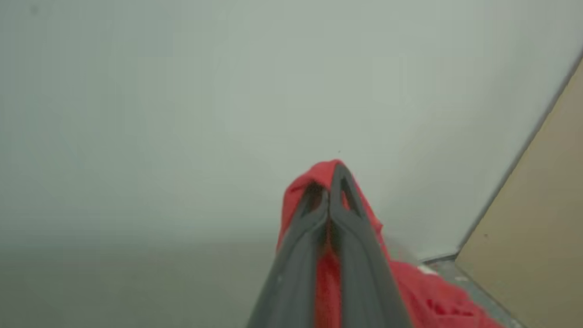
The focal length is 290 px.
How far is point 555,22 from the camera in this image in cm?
75.8

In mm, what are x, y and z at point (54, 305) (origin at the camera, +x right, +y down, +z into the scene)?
(-227, 136, 286)

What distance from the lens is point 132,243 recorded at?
519mm

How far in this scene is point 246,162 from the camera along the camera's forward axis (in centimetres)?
55.2

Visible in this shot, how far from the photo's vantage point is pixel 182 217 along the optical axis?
21.32 inches

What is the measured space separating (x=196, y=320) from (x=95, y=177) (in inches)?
10.79

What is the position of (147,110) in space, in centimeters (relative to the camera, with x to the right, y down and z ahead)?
(-21.0, -7.9, 44.2)

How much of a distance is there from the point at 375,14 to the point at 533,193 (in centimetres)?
91.4

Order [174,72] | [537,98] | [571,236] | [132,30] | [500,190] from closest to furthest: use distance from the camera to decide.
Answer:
[132,30]
[174,72]
[571,236]
[537,98]
[500,190]

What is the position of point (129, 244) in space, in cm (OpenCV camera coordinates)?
(-27.8, 14.1, 51.7)

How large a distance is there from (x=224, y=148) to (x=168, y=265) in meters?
0.215

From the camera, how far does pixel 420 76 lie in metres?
0.653

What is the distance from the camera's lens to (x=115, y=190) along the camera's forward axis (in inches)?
18.46

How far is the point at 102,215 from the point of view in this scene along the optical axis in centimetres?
47.6

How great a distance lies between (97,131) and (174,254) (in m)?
0.205

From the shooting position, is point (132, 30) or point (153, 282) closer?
point (153, 282)

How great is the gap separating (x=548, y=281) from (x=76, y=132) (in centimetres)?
135.5

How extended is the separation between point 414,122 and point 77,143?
688 mm

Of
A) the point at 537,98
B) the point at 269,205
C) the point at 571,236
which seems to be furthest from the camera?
the point at 537,98

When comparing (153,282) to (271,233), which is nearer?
(153,282)

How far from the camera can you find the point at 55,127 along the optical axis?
402 mm

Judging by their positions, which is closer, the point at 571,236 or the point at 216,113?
the point at 216,113

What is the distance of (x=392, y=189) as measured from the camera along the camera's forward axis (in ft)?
2.592
